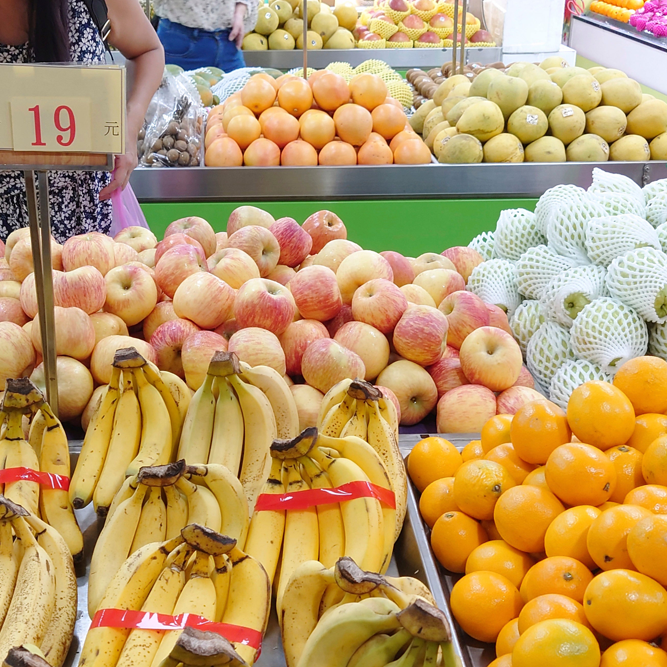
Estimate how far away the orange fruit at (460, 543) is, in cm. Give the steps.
Edge pixels: (476, 520), (442, 565)
Actual size ≈ 8.5 cm
Size in the image = √((476 - 442)² + (565 - 520)²) = 56 px
Focal length ≈ 940 px
Depth = focal length · actual size / size in the image = 940 · 8.5 / 56 = 142.7 cm
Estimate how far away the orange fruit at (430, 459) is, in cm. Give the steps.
Edge pixels: (407, 473), (459, 450)
Actual size ≈ 9.7 cm
Size in the image = √((459 - 407)² + (473 - 450)²) = 57 px
Depth = focal length · actual size / size in the image = 940 · 9.7 / 57 = 160.0 cm
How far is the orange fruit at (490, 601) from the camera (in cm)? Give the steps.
Edge pixels: (509, 580), (464, 631)
Actual size ≈ 9.2 cm
Size in the image = √((509 - 464)² + (631 - 580)²) = 68 px
Depth = focal length · actual size / size in the image = 940 · 9.2 / 68 = 127.2 cm
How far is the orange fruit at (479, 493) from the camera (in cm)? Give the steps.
Edge pixels: (496, 462), (463, 512)
Actual size ≈ 9.0 cm
Size in the image = √((496 - 463)² + (512 - 462)²) = 60 px
Depth = focal length · actual size / size in the image = 940 · 9.0 / 60 = 141.0 cm
